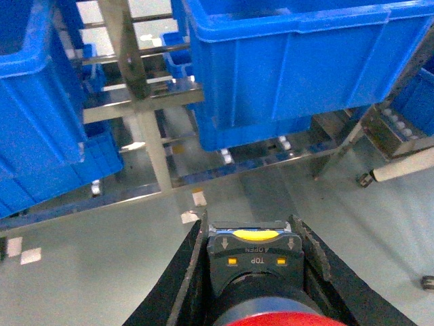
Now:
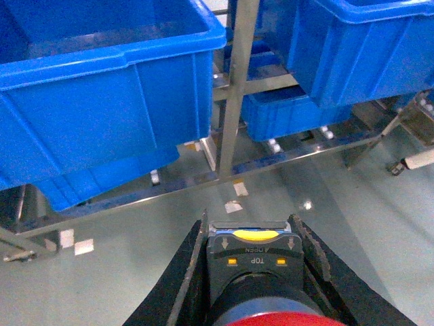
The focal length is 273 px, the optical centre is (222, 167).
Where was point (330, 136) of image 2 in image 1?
[287, 146]
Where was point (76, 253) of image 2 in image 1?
[22, 262]
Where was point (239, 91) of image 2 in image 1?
[147, 106]
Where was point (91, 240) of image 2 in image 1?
[38, 249]
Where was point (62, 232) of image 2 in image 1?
[10, 240]
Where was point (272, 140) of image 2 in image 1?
[225, 151]
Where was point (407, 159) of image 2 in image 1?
[375, 171]
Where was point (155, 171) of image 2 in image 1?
[97, 181]
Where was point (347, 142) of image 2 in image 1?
[307, 153]
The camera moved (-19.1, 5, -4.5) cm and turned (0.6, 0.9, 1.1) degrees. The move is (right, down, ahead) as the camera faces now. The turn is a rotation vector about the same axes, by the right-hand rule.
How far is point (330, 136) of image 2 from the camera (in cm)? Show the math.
Match in image 1: (287, 146)
Lens distortion: small
Corrected for the turn = (287, 146) rotated by (-0.6, -0.9, -1.1) degrees = (282, 148)
Shift in x = 282 − 330 = -48 px
Pixels from centre = 282 − 222 = 60 px
Depth = (focal length × move right − pixels from centre × move ahead) ÷ shift = (273 × (-19.1) − 60 × (-4.5)) ÷ (-48) = (-5214.3 − (-270)) ÷ (-48) = -4944.3 ÷ (-48) = 103.0 cm
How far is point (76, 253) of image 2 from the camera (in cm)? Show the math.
Match in image 1: (22, 262)
Lens distortion: small
Corrected for the turn = (22, 262) rotated by (-0.6, -0.9, -1.1) degrees = (16, 270)
Shift in x = 16 − 76 = -60 px
Pixels from centre = 16 − 222 = -206 px
Depth = (focal length × move right − pixels from centre × move ahead) ÷ shift = (273 × (-19.1) − (-206) × (-4.5)) ÷ (-60) = (-5214.3 − 927) ÷ (-60) = -6141.3 ÷ (-60) = 102.4 cm
